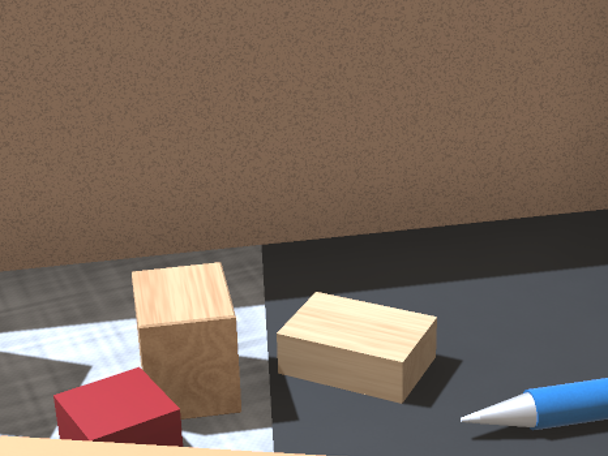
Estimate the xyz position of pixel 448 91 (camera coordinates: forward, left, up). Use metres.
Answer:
(0.483, -0.055, 0.052)

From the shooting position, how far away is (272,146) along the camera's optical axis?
0.48 m

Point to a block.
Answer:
(358, 345)

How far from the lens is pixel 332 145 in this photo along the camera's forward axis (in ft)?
1.59

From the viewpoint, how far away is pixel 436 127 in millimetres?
488

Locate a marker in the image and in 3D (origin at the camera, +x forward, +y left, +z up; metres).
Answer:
(592, 400), at (0.376, -0.086, -0.052)

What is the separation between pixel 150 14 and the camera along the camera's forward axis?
0.45m

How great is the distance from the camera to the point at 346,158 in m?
0.49

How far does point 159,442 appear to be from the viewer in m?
0.36

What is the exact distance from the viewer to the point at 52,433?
38.4 cm

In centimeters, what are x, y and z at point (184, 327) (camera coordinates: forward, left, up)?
(37.5, 3.6, -3.0)

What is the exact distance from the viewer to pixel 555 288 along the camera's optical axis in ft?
1.50
